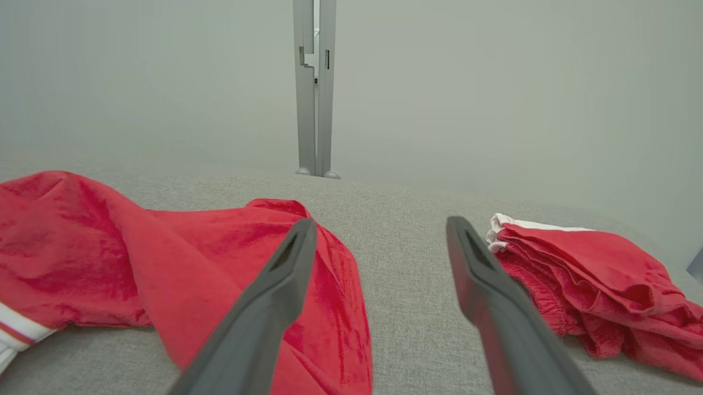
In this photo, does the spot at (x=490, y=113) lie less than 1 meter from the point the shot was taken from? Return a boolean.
true
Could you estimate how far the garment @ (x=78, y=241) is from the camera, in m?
0.226
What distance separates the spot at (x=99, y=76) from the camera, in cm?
74.5
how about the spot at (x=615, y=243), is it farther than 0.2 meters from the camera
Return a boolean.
true
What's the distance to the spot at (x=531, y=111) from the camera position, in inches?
25.2
